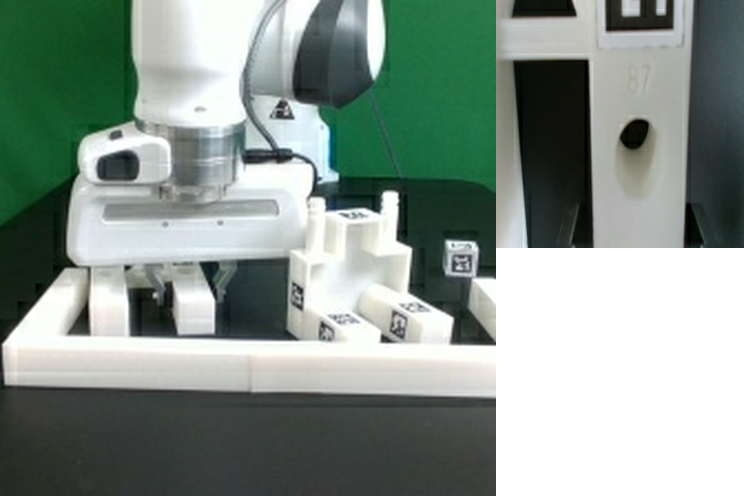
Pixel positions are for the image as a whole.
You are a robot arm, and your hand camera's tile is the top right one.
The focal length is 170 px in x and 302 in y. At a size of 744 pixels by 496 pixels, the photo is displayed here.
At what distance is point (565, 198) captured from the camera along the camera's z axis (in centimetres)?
9.0

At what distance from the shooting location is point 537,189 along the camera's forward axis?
0.290 feet

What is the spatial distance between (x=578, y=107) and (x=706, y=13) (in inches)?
2.52

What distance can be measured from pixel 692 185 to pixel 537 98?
0.080 meters

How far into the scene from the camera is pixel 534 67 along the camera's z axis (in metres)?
0.082

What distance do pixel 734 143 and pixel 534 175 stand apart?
9.9 cm

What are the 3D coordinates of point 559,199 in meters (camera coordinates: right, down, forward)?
(-0.032, 0.023, 0.091)

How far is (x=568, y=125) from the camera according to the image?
86mm

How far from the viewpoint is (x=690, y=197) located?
0.088 meters

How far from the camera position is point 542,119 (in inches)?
3.37

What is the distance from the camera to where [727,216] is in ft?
0.297

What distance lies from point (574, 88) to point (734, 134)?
7.9 centimetres

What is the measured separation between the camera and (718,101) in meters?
0.083

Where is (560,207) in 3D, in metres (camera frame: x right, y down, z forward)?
(-0.032, 0.025, 0.091)
